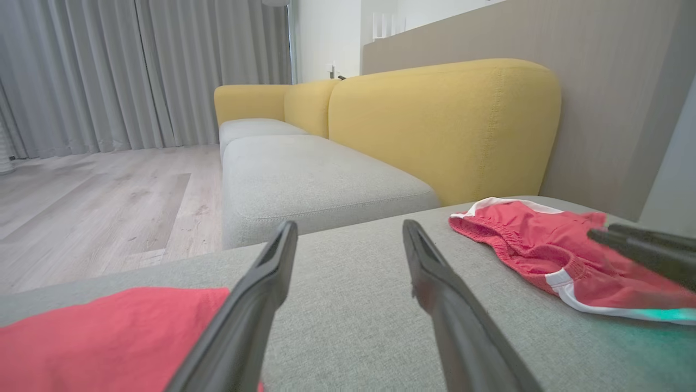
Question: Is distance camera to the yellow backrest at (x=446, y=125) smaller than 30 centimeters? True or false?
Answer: False

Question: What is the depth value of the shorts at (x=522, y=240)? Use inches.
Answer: 13.0 inches.

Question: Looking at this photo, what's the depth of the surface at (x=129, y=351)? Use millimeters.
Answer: About 180 millimeters.

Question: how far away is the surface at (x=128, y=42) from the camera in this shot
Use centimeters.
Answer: The depth is 245.9 centimeters.

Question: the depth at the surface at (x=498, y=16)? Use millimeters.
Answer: Approximately 870 millimeters.

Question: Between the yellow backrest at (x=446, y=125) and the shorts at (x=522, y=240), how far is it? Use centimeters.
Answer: ~51.3 centimeters

